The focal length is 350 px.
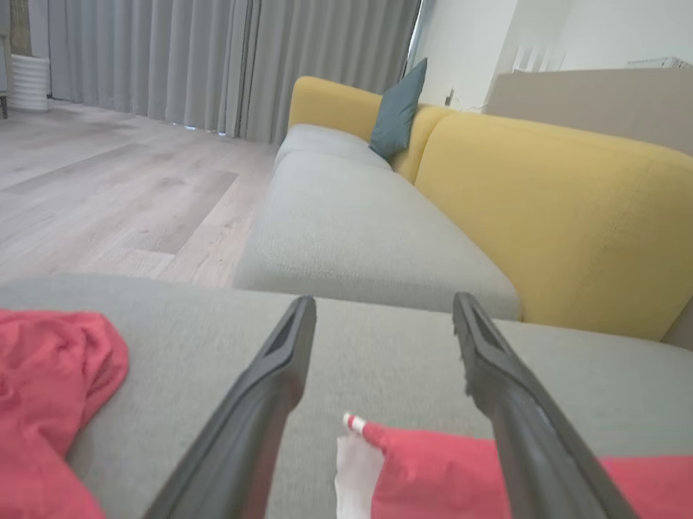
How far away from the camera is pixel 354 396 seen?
29.6cm

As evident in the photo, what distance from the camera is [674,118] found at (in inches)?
30.68

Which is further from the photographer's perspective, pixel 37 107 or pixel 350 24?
pixel 350 24

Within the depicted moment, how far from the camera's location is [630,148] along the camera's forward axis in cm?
60.8

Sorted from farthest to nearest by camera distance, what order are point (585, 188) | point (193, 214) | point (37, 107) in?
point (37, 107) > point (193, 214) > point (585, 188)

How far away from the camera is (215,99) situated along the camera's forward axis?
3.385 meters

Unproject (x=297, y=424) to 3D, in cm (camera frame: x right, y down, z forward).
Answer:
(-3.6, 12.4, 26.1)

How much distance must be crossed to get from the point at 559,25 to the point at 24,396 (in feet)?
7.175

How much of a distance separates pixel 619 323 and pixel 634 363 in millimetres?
250

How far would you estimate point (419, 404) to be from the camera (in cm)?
29.7

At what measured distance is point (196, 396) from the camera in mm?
273

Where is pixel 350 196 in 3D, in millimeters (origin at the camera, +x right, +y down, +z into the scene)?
(13, -166, 943)

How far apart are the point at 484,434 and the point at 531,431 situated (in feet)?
0.847

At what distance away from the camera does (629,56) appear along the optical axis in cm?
121.0

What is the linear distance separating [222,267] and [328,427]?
1.046m

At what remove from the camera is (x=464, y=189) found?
1.126 meters

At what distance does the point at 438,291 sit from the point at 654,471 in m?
0.418

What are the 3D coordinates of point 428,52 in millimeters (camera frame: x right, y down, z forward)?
(655, -1652, 2808)

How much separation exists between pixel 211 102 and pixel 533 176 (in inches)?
130.71

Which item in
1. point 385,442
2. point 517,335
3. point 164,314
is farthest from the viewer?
point 517,335

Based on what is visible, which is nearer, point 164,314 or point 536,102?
point 164,314

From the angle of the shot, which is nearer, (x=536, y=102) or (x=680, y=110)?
(x=680, y=110)

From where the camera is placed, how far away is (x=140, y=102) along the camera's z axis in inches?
131.74
